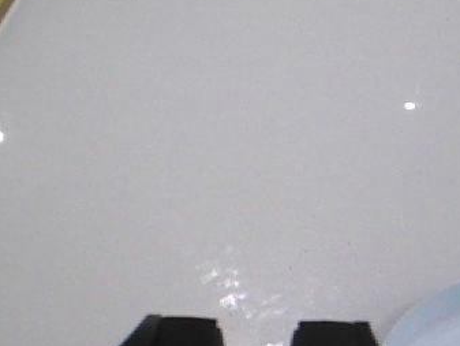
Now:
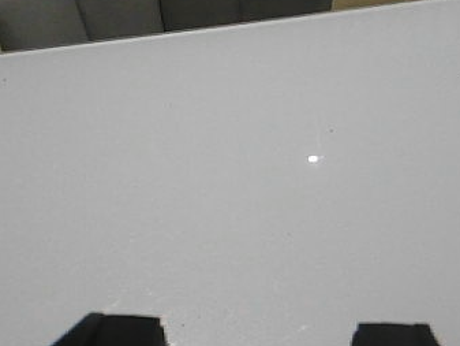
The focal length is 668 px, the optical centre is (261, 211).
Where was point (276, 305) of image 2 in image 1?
[394, 248]
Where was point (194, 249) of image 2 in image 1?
[312, 183]
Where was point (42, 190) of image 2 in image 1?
[164, 109]
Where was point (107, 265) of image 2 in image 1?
[223, 190]
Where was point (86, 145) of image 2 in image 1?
[208, 67]
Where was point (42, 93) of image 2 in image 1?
[167, 11]
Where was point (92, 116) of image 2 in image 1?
[214, 38]
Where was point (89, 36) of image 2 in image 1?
out of view
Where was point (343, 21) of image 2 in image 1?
out of view
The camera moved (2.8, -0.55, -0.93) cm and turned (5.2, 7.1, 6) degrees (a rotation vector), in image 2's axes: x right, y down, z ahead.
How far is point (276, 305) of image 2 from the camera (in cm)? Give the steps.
Match in image 1: (394, 248)
Lens distortion: small
Corrected for the turn = (394, 248) rotated by (-5.2, -7.1, -6) degrees = (317, 298)
Shift in x = 317 − 276 = 41 px
Pixels from centre = 317 − 261 = 56 px
Depth = (focal length × move right − pixels from centre × move ahead) / shift = (668 × 2.8 − 56 × (-0.93)) / 41 = (1870.4 − (-52.08)) / 41 = 1922.48 / 41 = 46.9 cm
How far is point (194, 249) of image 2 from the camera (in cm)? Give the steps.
Match in image 1: (312, 183)
Lens distortion: small
Corrected for the turn = (312, 183) rotated by (-5.2, -7.1, -6) degrees = (229, 243)
Shift in x = 229 − 194 = 35 px
Pixels from centre = 229 − 261 = -32 px
Depth = (focal length × move right − pixels from centre × move ahead) / shift = (668 × 2.8 − (-32) × (-0.93)) / 35 = (1870.4 − 29.76) / 35 = 1840.64 / 35 = 52.6 cm
